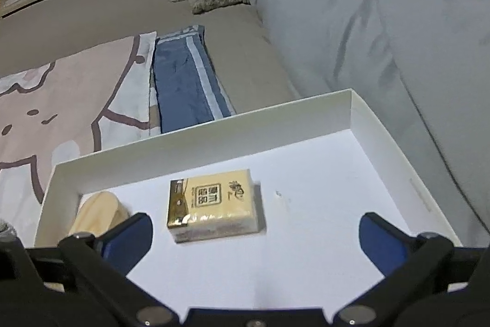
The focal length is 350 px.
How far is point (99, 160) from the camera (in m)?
0.316
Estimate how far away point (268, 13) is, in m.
0.499
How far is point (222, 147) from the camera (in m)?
0.339
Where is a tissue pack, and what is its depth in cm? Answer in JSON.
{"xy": [217, 206], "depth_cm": 27.5}
